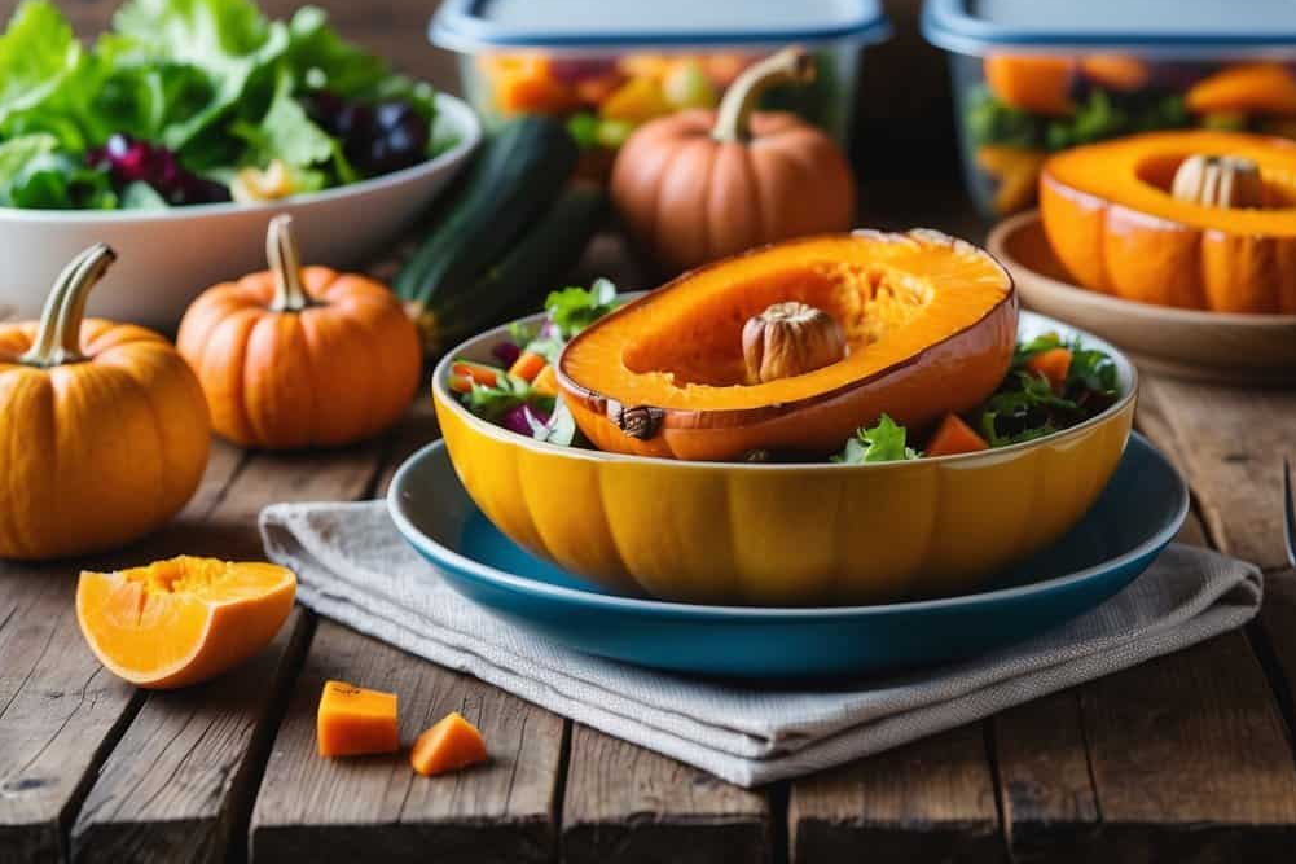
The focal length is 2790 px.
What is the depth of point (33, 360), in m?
0.903
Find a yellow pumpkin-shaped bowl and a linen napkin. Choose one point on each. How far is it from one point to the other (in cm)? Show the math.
Yellow pumpkin-shaped bowl: pixel (787, 507), depth ≈ 75.9 cm
Linen napkin: pixel (738, 714), depth ≈ 76.0 cm
Gap in the image plane ≈ 5.8 cm
Depth gap = 76.0 − 75.9 = 0.1 cm
Total distance = √(gap in the image plane² + depth gap²) = √(5.8² + 0.1²) = 5.8 cm
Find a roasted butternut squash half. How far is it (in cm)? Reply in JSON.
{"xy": [794, 347], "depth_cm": 79.1}
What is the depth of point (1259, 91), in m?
1.250
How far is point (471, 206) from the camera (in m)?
1.163
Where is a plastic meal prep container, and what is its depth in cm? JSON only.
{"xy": [653, 42], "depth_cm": 125.9}
